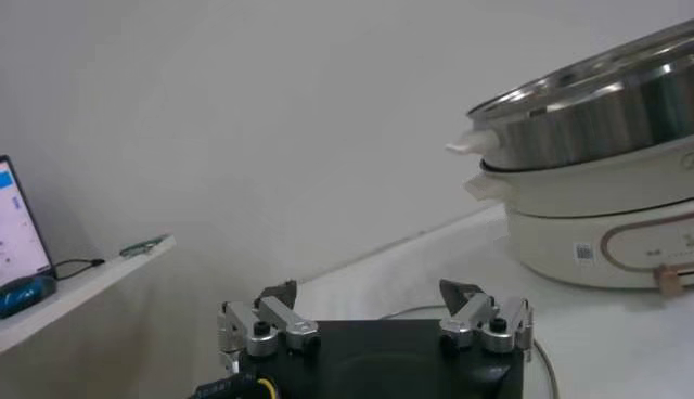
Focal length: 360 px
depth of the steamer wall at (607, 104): 30 cm
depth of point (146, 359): 81 cm
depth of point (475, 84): 70 cm
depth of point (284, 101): 70 cm
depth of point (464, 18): 68 cm
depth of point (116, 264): 55 cm
